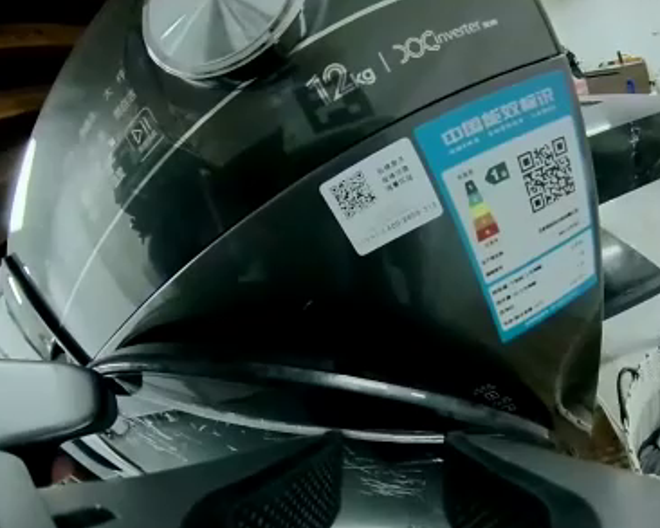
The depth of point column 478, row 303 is 12.8 cm.
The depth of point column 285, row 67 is 9.6 cm.
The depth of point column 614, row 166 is 36.9 cm.
